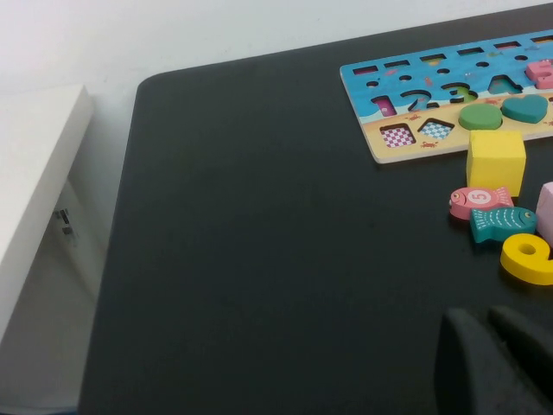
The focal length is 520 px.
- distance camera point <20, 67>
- The photo places point <20, 67> at a depth of 0.617 m.
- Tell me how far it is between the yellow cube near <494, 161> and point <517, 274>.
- The segment joining the yellow cube near <494, 161> and point <517, 274> has a length of 0.088 m.
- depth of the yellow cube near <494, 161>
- In this image, the depth of the yellow cube near <494, 161> is roughly 0.371 m.
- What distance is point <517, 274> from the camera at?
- The camera is separated from point <517, 274> by 0.323 m.
